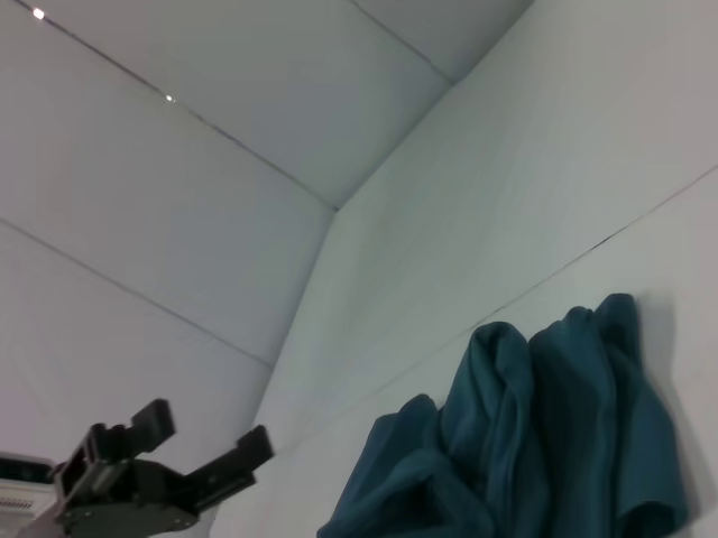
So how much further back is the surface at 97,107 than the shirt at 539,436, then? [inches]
Approximately 28in.
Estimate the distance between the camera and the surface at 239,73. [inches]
Approximately 44in.
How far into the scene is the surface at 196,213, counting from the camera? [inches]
Approximately 45in.
